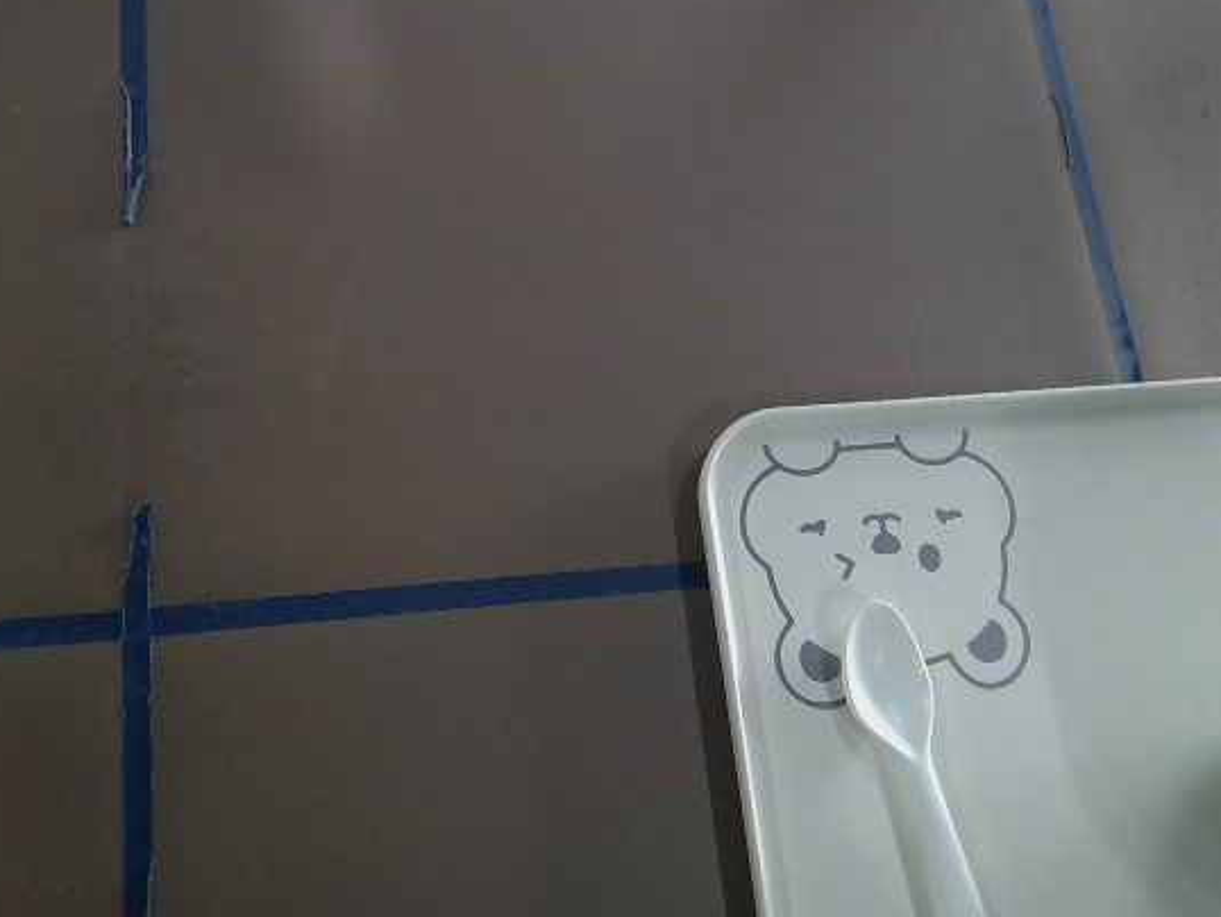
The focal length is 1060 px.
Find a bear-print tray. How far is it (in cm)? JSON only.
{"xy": [1047, 532], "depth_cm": 41.4}
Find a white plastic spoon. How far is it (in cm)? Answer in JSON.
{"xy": [886, 677], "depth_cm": 38.3}
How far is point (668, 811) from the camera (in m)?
0.37
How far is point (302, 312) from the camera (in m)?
0.40
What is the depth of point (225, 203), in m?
0.40
